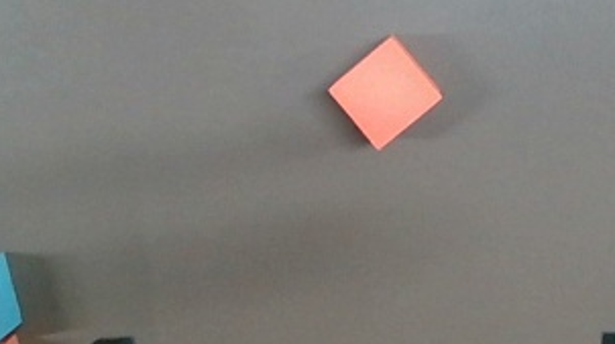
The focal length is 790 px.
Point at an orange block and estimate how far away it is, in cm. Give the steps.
Position in the image: (383, 90)
Edge pixels: (351, 122), (421, 63)
Apparent size = √((421 − 351)² + (122 − 63)²) = 92 px
Real size ≈ 6.8 cm
Distance = focal length × real size ÷ apparent size = 790 × 6.8 ÷ 92 = 58.4 cm
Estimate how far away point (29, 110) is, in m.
0.632
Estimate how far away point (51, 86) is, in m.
0.632
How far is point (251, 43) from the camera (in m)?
0.636
